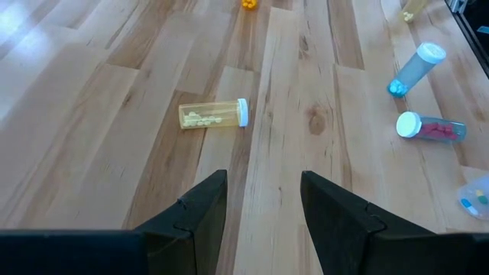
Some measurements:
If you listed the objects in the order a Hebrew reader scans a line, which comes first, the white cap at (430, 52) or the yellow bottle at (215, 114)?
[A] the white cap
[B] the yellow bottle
[A]
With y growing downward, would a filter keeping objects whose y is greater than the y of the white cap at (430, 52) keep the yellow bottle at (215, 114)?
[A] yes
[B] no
[A]
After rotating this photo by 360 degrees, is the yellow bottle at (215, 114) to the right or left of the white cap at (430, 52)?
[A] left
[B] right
[A]
